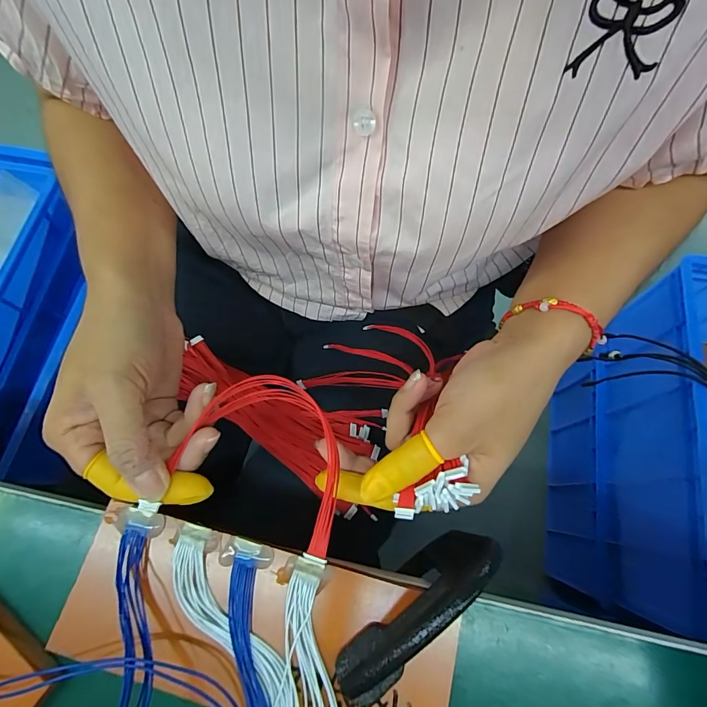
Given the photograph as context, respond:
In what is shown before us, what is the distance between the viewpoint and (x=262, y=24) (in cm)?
18.2

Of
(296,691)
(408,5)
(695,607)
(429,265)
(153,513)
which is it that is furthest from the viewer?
(695,607)

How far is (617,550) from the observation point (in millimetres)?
652

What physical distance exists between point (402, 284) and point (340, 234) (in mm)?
64

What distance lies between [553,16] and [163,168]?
220 millimetres

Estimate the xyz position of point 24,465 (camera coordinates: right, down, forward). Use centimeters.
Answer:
(-43.3, 14.7, 52.8)

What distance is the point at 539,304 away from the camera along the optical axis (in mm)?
254

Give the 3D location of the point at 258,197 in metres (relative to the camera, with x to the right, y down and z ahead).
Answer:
(-0.057, -0.093, 0.239)

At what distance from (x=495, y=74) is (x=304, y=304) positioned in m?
0.246

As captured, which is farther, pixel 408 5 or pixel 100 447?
pixel 100 447

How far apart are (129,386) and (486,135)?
8.67 inches

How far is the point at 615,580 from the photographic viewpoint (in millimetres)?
634

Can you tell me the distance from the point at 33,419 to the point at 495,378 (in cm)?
61.8

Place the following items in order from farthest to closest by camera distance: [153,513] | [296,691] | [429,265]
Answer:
[429,265] → [153,513] → [296,691]

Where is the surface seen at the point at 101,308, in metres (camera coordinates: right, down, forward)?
(-0.149, -0.026, 0.238)

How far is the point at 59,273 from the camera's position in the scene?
0.657 m

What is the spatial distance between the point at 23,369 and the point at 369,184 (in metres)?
0.666

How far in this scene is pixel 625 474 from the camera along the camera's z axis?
0.673 meters

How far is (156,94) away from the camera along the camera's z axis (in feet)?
0.683

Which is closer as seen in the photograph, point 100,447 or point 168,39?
point 168,39

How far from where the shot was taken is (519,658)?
8.16 inches

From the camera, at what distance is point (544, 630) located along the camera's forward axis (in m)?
0.210
